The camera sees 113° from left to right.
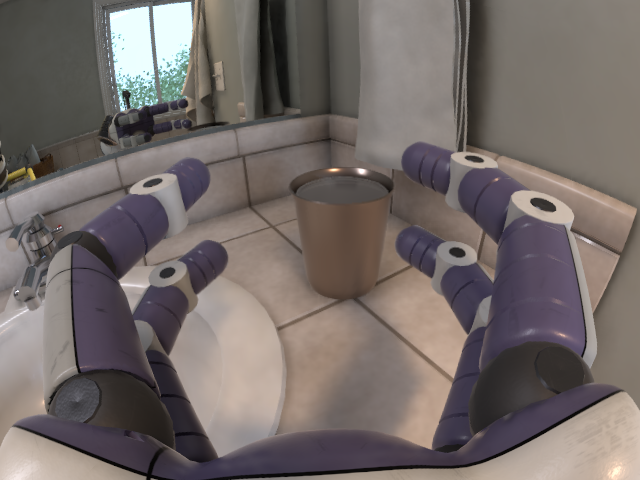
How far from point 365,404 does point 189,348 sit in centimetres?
24.5

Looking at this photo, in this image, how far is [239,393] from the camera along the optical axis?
231 mm

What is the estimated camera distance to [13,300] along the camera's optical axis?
12.44 inches

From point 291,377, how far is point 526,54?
40.1 centimetres

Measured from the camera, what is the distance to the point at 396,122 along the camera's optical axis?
35.7 cm

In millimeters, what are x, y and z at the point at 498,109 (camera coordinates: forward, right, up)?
(315, 207, 151)

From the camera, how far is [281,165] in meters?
0.57

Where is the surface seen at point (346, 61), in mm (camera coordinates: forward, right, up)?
(507, 47, 313)

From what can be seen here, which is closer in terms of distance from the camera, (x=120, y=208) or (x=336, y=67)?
(x=120, y=208)

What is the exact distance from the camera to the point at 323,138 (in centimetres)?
59.7

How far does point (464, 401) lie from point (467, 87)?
36.5cm

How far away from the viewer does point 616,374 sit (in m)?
0.25

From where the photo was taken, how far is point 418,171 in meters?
0.17

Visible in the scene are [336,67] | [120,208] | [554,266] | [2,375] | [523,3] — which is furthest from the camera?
[336,67]

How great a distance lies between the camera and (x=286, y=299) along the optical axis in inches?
13.84

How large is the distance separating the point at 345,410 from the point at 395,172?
364 mm

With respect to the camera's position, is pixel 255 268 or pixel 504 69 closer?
pixel 504 69

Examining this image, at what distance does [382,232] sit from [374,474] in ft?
0.97

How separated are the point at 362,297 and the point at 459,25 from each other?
12.31 inches

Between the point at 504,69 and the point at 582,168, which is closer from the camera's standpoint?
the point at 582,168

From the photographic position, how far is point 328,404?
0.23 metres

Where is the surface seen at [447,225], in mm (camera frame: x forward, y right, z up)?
(428, 178, 20)

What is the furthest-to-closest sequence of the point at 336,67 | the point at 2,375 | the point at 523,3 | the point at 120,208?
1. the point at 336,67
2. the point at 2,375
3. the point at 523,3
4. the point at 120,208
